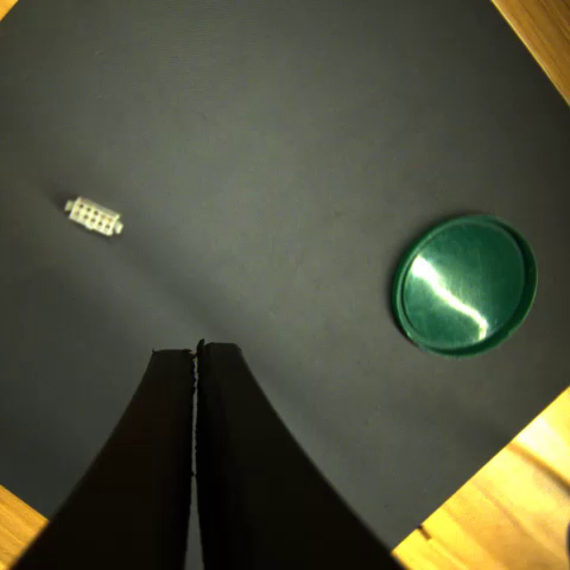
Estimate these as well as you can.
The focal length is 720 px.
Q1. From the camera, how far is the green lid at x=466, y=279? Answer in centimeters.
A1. 35.3

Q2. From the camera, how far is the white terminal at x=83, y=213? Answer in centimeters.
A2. 32.8

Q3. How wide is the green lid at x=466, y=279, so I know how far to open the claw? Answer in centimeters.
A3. 7.2

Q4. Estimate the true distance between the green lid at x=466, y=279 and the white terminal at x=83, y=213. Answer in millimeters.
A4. 186

